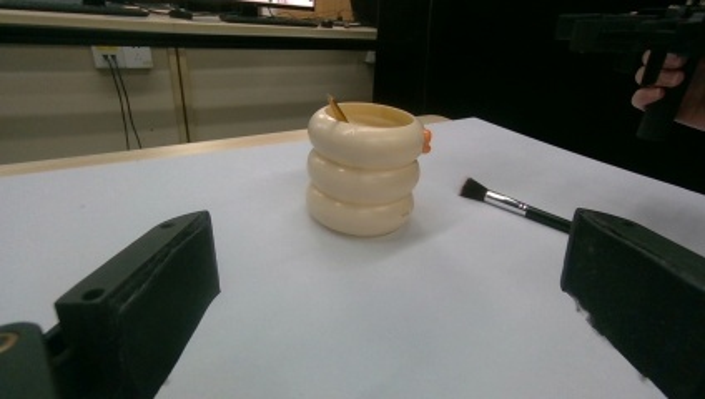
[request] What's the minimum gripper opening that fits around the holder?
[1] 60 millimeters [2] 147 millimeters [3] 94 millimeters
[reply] 3
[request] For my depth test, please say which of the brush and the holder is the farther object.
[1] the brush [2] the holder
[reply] 1
